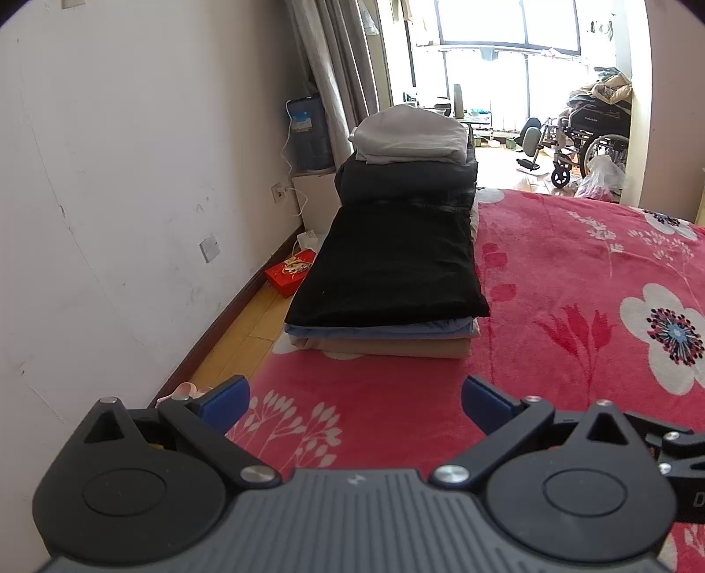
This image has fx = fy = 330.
Depth reading at the spot at (473, 86) (cm)? Tell me briefly. Looks like 254.4 centimetres.
Tell me how far it is between the spot at (424, 273) and the spot at (416, 288). Measure in cm. Tell me briefly. Roughly 2.6 centimetres in a straight line.
How far back from the lens is the spot at (76, 272) (cm)? Answer in a sentence. Its depth is about 68.7 centimetres.
Is distance camera to the spot at (319, 181) smaller than 90 centimetres? Reply YES or NO. NO
How far does the camera sit from the spot at (592, 421) (cm)? Tell me briefly. 7.2 centimetres.
What depth does the camera see the spot at (416, 288) at (cm)? Tell me briefly. Depth: 39.4 centimetres.
